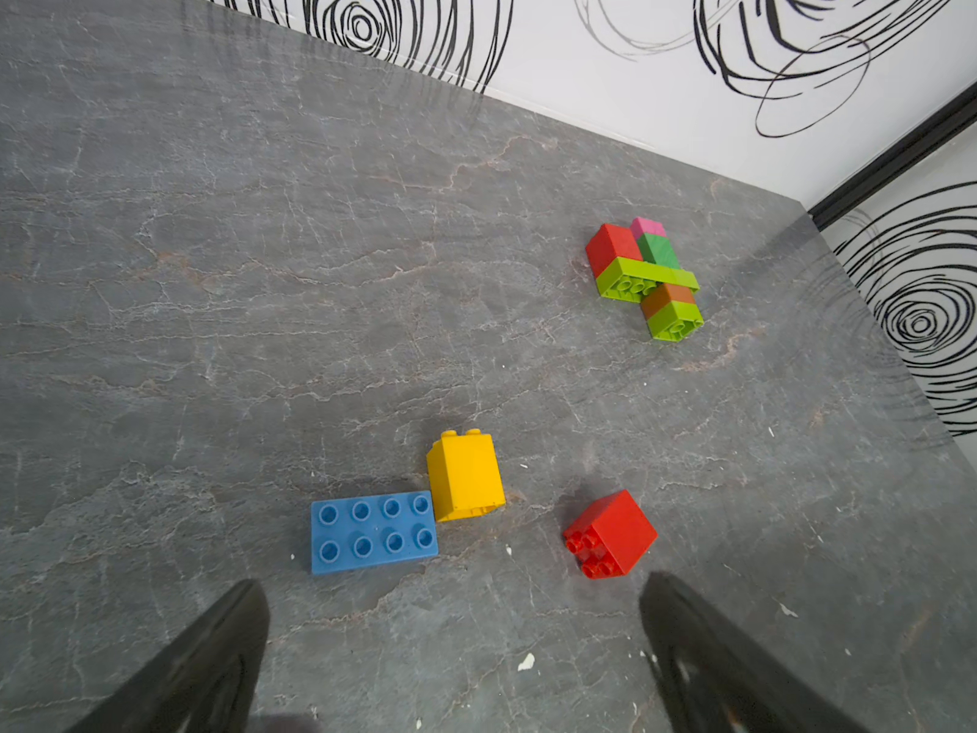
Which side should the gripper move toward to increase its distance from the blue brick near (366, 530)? right
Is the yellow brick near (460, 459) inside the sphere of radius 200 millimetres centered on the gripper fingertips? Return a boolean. True
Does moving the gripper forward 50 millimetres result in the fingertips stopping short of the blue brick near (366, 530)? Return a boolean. True
